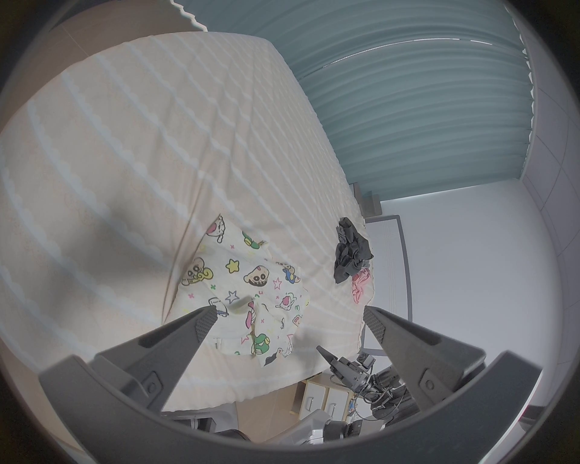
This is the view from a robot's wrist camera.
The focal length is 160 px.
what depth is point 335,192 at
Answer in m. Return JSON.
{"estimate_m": 0.950}
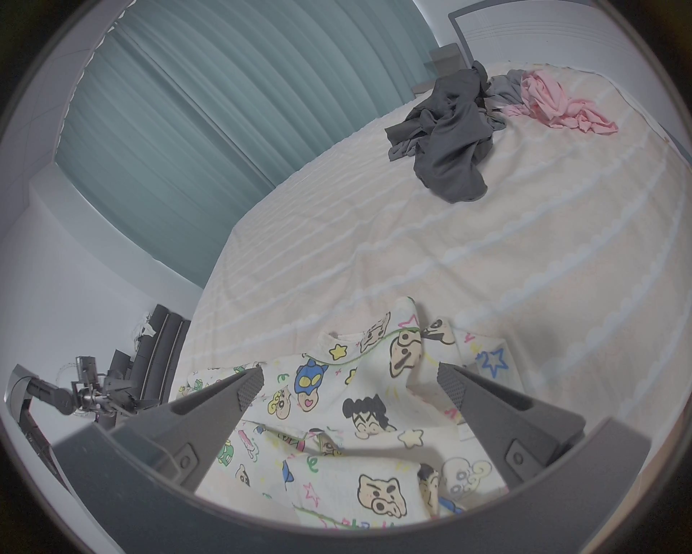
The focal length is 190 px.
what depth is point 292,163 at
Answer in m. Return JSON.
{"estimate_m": 1.275}
